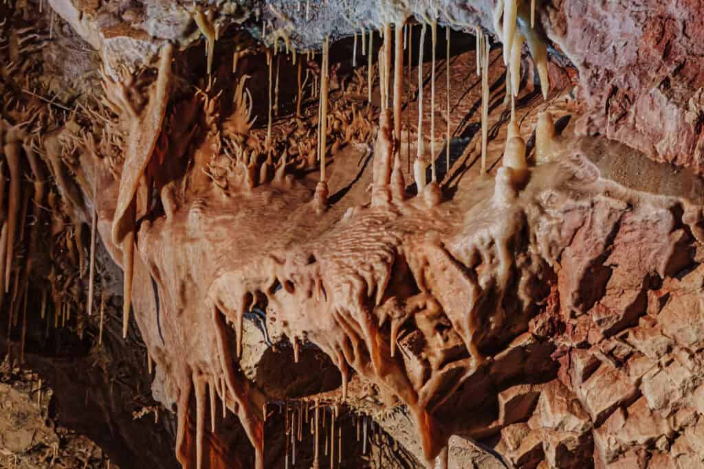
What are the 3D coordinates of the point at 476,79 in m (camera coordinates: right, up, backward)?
(1.01, 1.26, -6.73)

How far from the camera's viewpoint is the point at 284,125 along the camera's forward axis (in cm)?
629

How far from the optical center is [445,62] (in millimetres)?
7059

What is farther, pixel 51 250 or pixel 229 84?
pixel 51 250

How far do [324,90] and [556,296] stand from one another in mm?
2107

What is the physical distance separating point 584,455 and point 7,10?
218 inches

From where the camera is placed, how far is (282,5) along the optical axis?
18.5 feet

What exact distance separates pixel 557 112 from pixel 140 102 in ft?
9.50

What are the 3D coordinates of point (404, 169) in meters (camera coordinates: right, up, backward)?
(0.35, 0.43, -5.55)

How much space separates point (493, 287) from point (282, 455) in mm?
4247

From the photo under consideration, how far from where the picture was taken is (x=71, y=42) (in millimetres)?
6770

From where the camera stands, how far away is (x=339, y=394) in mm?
6477

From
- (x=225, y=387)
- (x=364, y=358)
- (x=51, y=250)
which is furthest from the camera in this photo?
(x=51, y=250)

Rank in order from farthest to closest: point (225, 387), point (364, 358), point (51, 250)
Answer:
point (51, 250) > point (225, 387) > point (364, 358)

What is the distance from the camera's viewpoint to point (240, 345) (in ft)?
17.9

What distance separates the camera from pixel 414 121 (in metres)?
6.12

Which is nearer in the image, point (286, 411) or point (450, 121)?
point (450, 121)

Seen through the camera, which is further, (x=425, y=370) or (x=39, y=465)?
(x=39, y=465)

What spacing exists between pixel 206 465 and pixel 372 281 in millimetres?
2805

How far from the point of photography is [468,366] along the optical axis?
16.7 ft

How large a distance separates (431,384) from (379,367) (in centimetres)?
44

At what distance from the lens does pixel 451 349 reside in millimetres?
5012

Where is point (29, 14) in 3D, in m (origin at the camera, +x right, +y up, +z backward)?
(-2.61, 1.78, -6.70)
